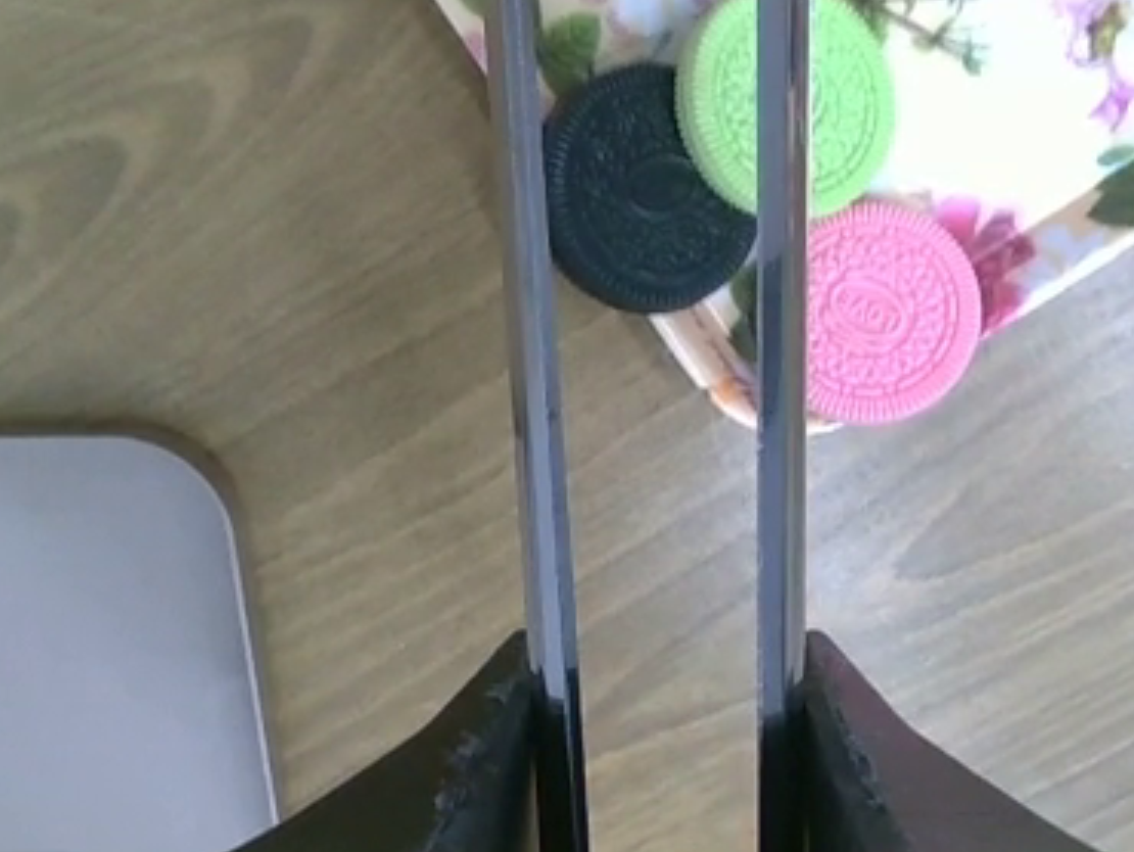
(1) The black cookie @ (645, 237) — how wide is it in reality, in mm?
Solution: 31 millimeters
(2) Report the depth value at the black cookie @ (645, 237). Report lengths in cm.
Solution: 22.3 centimeters
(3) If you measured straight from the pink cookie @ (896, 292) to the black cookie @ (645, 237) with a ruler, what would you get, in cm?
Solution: 5.3 centimeters
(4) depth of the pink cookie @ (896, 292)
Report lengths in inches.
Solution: 9.4 inches
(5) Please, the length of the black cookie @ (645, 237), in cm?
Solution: 4.4 centimeters
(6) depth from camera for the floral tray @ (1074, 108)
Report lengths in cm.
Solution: 24.6 centimeters
